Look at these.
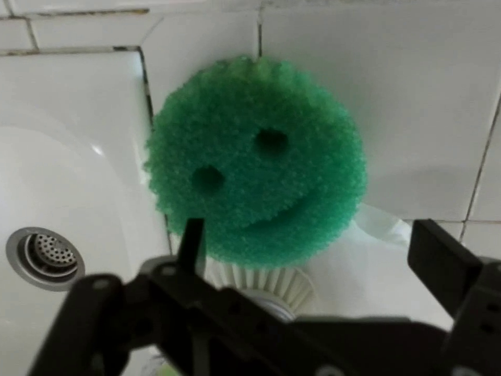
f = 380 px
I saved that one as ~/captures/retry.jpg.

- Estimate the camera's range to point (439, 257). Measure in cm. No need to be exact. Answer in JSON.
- {"result_cm": 14}
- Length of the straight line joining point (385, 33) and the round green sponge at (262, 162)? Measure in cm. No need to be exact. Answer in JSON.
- {"result_cm": 8}
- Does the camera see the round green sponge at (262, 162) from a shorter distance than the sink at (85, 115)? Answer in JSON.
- {"result": true}
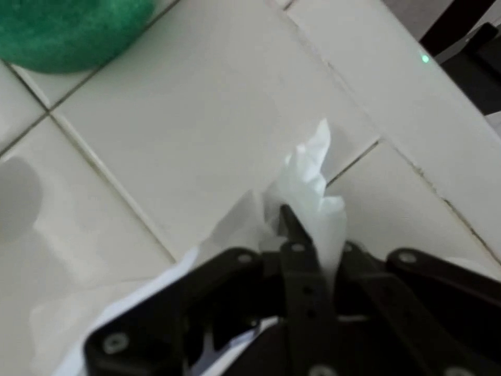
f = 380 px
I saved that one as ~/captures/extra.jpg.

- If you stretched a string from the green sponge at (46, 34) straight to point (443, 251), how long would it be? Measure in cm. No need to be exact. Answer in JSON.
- {"result_cm": 19}
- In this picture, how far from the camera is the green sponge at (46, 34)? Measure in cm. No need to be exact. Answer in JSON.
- {"result_cm": 14}
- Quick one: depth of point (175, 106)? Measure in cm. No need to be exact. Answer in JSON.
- {"result_cm": 18}
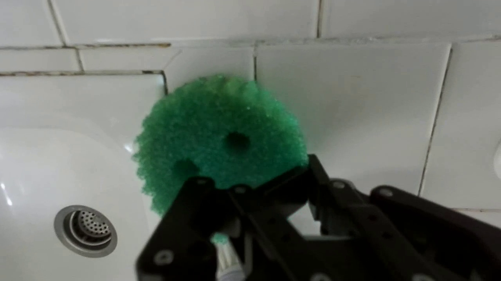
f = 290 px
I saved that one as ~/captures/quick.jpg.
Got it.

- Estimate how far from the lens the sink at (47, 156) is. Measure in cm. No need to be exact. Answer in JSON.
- {"result_cm": 44}
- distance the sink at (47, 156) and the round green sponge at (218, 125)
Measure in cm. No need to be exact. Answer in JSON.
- {"result_cm": 42}
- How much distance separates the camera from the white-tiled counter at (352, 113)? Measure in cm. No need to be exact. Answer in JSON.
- {"result_cm": 18}
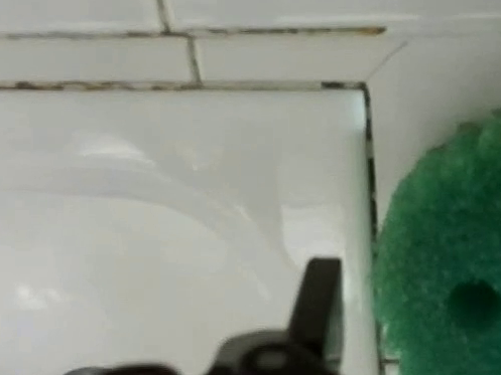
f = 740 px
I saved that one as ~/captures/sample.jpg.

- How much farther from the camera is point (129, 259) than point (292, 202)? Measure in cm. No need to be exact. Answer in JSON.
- {"result_cm": 28}
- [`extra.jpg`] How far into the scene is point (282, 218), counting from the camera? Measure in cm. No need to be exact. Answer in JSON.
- {"result_cm": 16}
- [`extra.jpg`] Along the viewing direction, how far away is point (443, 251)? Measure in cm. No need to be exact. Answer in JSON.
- {"result_cm": 18}
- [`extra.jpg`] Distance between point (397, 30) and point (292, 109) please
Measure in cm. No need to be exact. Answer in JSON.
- {"result_cm": 6}
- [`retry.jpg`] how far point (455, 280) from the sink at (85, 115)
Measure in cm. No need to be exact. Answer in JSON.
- {"result_cm": 19}
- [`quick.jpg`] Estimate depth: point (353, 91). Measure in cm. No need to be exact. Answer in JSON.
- {"result_cm": 17}
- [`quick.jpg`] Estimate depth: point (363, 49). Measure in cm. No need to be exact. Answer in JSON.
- {"result_cm": 17}
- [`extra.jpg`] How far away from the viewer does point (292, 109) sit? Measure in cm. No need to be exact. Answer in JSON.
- {"result_cm": 18}
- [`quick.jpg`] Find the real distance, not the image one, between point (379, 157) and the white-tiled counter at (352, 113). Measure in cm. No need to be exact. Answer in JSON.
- {"result_cm": 4}
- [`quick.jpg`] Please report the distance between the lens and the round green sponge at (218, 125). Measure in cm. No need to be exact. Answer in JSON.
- {"result_cm": 15}
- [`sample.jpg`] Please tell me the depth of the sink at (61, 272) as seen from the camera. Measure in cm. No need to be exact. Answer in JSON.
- {"result_cm": 55}
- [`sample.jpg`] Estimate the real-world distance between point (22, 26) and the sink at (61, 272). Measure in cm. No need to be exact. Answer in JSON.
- {"result_cm": 32}
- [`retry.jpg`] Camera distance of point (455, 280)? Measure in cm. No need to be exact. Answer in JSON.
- {"result_cm": 13}
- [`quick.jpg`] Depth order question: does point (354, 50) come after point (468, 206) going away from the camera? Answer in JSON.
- {"result": false}
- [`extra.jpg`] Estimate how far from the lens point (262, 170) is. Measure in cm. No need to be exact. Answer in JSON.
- {"result_cm": 18}
